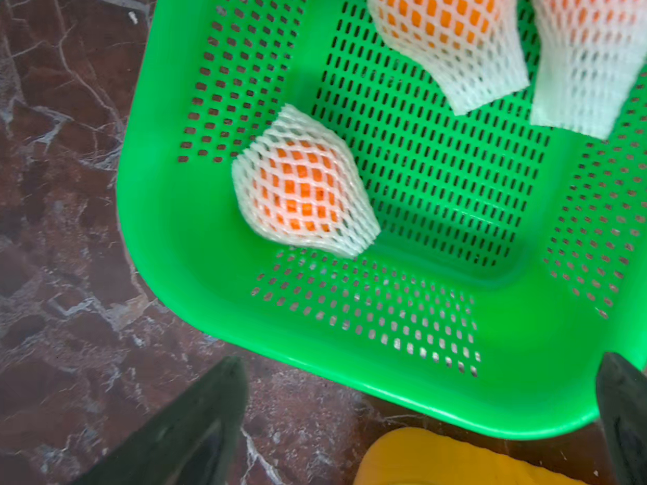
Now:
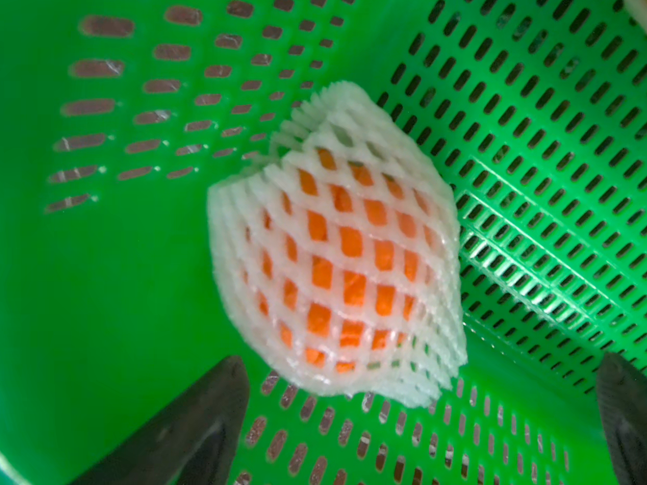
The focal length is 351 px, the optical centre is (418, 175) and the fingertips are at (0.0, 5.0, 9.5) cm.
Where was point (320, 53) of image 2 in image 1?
[275, 94]
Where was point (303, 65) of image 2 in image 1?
[267, 101]
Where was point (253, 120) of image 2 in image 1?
[249, 128]
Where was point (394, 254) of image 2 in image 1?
[307, 170]
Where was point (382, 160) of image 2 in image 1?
[299, 134]
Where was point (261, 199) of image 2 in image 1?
[251, 158]
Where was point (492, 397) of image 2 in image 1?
[416, 275]
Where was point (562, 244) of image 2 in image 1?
[427, 169]
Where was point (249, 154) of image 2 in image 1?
[246, 142]
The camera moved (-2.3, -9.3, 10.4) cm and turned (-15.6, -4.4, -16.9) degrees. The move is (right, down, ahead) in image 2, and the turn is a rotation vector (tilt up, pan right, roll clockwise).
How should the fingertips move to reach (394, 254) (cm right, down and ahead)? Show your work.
In image 1: (307, 170)
Lens distortion: small
Without the rotation = (307, 170) rotated by (15.6, 4.4, 16.9) degrees = (351, 44)
Parallax in y = 44 − 254 = -210 px
Pixels from centre = 44 − 175 = -131 px
Depth = (focal length × move down − pixels from centre × move ahead) / parallax = (351 × (-9.3) − (-131) × 10.4) / (-210) = (-3264.3 − (-1362.4)) / (-210) = -1901.9 / (-210) = 9.1 cm
Right of the camera = (x − centre x) × depth / focal length = (394 − 418) × 9.1 / 351 = -0.6 cm
Down from the camera = (y − centre y) × depth / focal length = (254 − 175) × 9.1 / 351 = 2.0 cm
From the fingertips = (right, down, depth) − fingertips = (-0.6, 2.0, 9.1) − (0.0, 5.0, 9.5) = (-0.6, -3.0, -0.4) cm
Between the fingers? no
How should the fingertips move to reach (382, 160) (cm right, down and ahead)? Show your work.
In image 1: (299, 134)
Lens distortion: small
Without the rotation = (299, 134) rotated by (15.6, 4.4, 16.9) degrees = (352, 3)
Parallax in y = 3 − 160 = -157 px
Pixels from centre = 3 − 175 = -172 px
Depth = (focal length × move down − pixels from centre × move ahead) / parallax = (351 × (-9.3) − (-172) × 10.4) / (-157) = (-3264.3 − (-1788.8)) / (-157) = -1475.5 / (-157) = 9.4 cm
Right of the camera = (x − centre x) × depth / focal length = (382 − 418) × 9.4 / 351 = -1.0 cm
Down from the camera = (y − centre y) × depth / focal length = (160 − 175) × 9.4 / 351 = -0.4 cm
From the fingertips = (right, down, depth) − fingertips = (-1.0, -0.4, 9.4) − (0.0, 5.0, 9.5) = (-1.0, -5.4, -0.1) cm
Between the fingers? no
